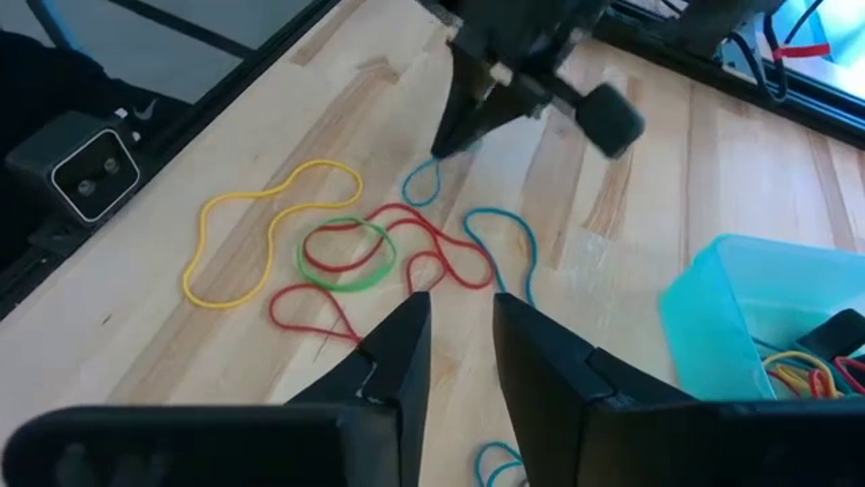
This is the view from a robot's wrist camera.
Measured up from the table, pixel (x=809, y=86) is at 1.8cm.
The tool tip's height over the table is 15.3cm.
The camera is 25.1cm above the table.
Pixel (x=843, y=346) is 1.8cm above the table.
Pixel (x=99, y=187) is 2.7cm above the table.
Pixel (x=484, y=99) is 6.4cm above the table.
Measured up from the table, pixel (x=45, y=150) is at 5.4cm.
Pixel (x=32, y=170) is 5.3cm above the table.
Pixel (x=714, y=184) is 0.0cm above the table.
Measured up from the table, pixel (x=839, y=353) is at 1.6cm.
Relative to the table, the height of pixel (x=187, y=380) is 0.0cm.
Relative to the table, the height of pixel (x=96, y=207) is 1.9cm.
